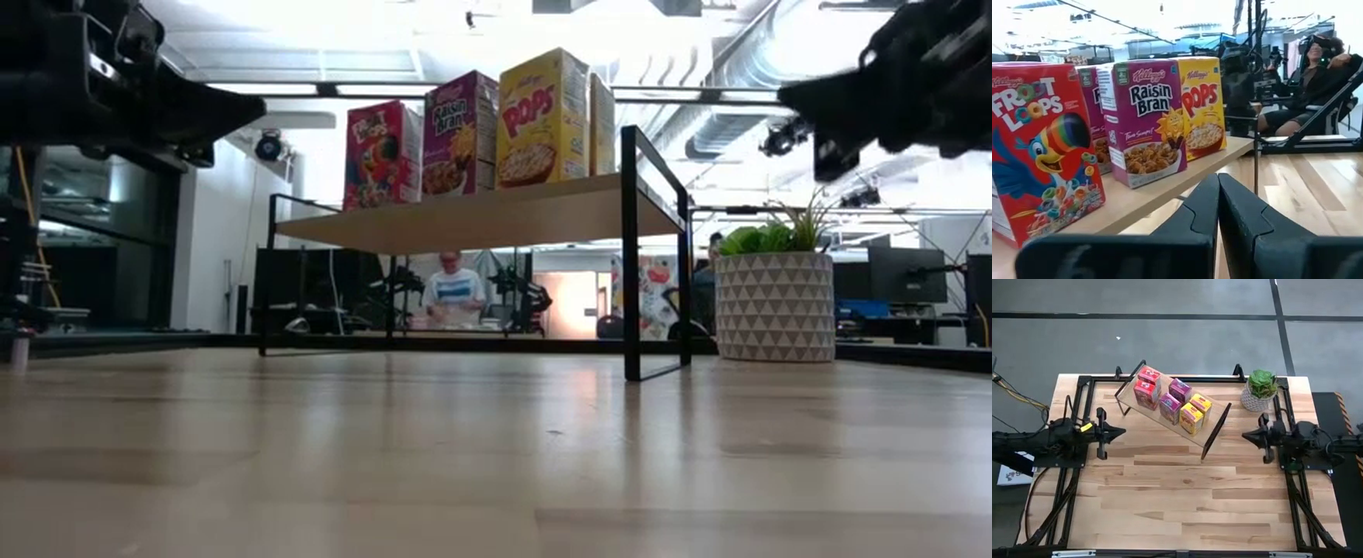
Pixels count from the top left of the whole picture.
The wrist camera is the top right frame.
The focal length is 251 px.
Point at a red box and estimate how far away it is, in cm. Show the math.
Position in the image: (1033, 147)
Endpoints: (1015, 63), (1060, 228)
Apparent size = √((1060 - 1015)² + (228 - 63)²) = 171 px
Physical size ≈ 12.1 cm
Depth = focal length · physical size / apparent size = 251 · 12.1 / 171 = 17.8 cm
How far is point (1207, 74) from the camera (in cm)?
31.7
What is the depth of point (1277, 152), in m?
0.750
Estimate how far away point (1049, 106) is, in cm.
17.8
